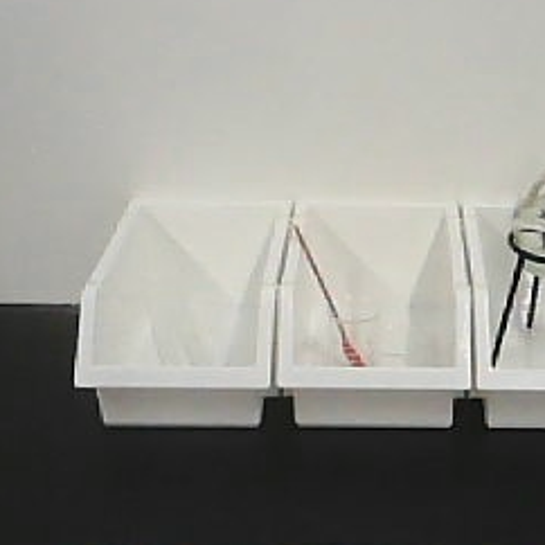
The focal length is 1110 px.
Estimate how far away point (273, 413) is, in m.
0.911
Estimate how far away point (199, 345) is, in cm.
102.4
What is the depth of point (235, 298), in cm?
108.4
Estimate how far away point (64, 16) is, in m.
0.988
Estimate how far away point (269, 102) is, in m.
1.017
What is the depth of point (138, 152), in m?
1.036
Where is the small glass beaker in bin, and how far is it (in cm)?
(356, 323), 104.4 cm
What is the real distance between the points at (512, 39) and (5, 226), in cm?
51.5
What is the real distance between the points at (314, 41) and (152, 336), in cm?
31.0
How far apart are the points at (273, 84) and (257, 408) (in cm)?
30.2
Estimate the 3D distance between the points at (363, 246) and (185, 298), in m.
0.182
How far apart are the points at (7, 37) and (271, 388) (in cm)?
40.9
